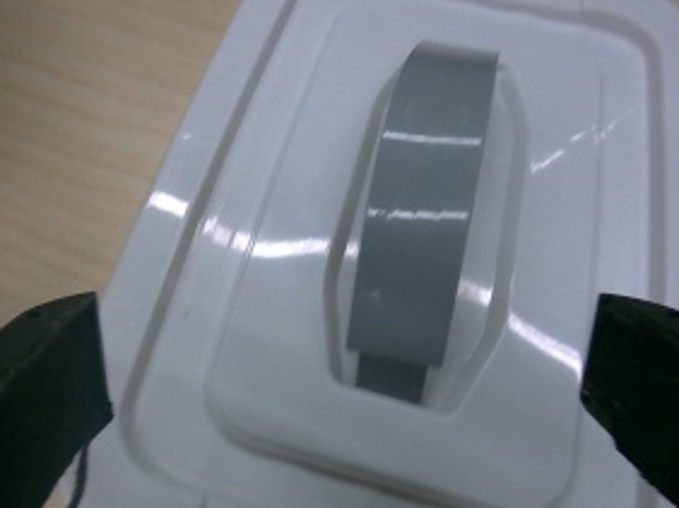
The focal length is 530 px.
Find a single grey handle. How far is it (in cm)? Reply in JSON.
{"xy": [420, 241], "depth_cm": 12.4}
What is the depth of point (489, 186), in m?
0.176
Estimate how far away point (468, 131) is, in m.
0.125
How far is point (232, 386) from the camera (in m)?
0.150
